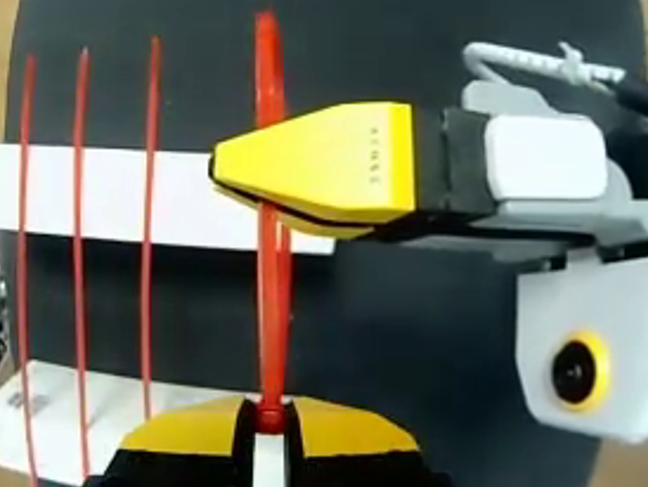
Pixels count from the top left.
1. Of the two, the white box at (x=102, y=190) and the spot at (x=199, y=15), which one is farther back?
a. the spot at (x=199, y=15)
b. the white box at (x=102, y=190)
a.
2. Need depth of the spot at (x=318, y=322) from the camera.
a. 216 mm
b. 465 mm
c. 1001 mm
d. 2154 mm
b.
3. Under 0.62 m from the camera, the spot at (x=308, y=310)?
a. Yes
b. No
a.
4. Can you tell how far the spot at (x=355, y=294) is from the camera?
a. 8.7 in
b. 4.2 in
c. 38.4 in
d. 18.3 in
d.
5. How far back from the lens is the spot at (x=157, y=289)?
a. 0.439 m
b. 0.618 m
a.
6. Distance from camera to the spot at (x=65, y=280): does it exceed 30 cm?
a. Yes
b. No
a.
